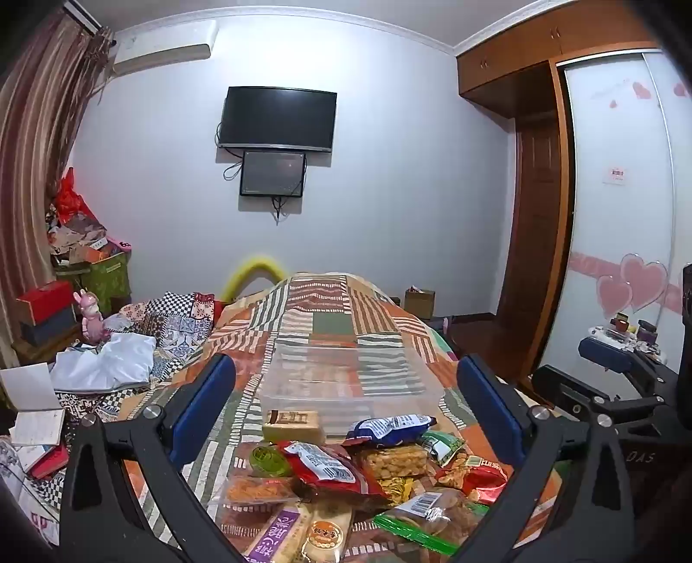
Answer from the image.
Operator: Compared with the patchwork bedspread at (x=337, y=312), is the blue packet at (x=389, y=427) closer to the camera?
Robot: Yes
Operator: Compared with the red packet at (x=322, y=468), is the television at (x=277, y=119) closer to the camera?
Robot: No
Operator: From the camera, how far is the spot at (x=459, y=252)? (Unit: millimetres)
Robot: ~2117 millimetres
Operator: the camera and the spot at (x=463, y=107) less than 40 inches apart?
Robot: No
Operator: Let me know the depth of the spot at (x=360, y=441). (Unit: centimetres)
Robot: ~26.2 centimetres
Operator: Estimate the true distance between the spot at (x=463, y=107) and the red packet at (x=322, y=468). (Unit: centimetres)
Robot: ~250.3 centimetres
